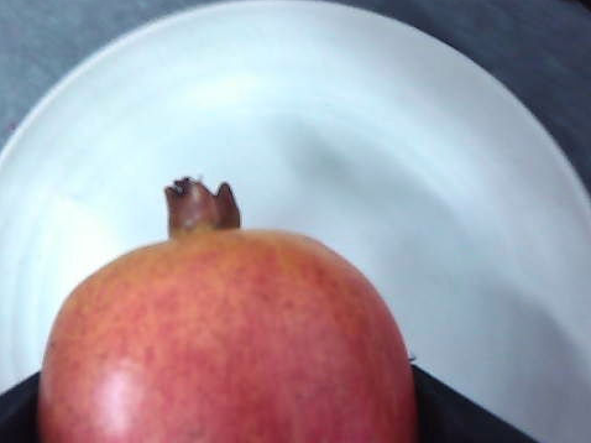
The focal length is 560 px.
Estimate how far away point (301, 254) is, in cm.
10.0
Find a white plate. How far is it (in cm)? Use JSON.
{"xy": [355, 134], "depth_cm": 18.3}
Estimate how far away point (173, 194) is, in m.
0.112
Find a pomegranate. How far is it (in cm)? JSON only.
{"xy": [225, 404], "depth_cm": 8.3}
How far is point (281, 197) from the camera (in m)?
0.190
